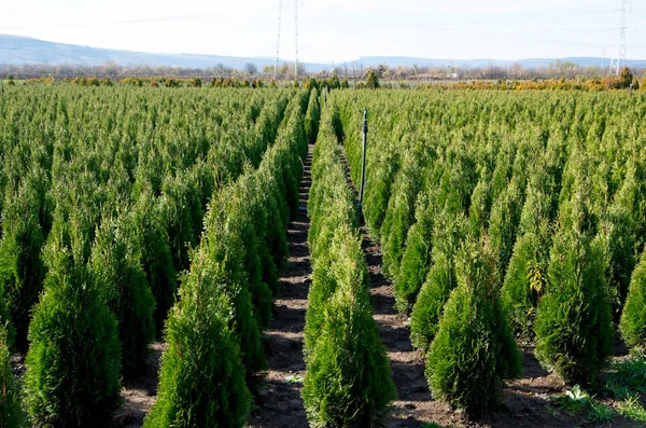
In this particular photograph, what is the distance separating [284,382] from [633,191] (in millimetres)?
7267

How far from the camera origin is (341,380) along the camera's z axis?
5227 millimetres

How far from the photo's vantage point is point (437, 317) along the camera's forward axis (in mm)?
6770

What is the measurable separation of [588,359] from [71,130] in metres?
19.9

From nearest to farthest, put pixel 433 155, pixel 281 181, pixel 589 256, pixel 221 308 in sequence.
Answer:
1. pixel 221 308
2. pixel 589 256
3. pixel 281 181
4. pixel 433 155

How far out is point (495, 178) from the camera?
13.4m

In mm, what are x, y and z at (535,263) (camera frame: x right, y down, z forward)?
(2723, 634, 7496)

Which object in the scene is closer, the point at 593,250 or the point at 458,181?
the point at 593,250

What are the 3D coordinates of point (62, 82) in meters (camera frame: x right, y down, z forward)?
(-27.26, -13.77, 61.38)

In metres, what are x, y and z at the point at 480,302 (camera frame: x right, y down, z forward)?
(1.56, 0.87, 5.80)

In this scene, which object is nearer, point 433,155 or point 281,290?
point 281,290

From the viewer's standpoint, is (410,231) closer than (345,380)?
No

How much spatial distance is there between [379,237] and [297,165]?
6040 millimetres

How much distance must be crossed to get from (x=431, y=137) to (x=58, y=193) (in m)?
11.6

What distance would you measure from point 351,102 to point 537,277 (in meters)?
27.0

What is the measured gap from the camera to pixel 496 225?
30.1 feet

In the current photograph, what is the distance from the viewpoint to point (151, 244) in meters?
7.78

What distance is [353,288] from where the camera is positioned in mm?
5445

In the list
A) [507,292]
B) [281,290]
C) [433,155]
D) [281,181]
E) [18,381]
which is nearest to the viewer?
[18,381]

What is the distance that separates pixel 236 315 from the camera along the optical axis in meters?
5.98

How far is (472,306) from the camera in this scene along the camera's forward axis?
18.9 ft

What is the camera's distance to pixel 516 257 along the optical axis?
304 inches

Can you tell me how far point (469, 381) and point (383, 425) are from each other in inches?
38.8
